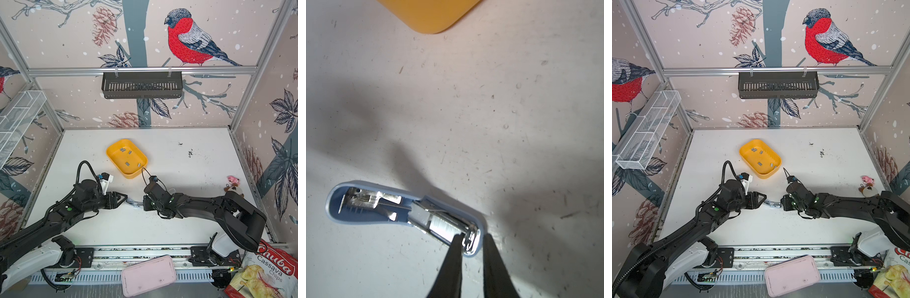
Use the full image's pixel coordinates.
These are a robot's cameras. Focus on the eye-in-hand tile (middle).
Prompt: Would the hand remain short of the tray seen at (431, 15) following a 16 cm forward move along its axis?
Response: No.

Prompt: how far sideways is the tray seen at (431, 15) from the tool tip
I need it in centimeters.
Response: 2.9 left

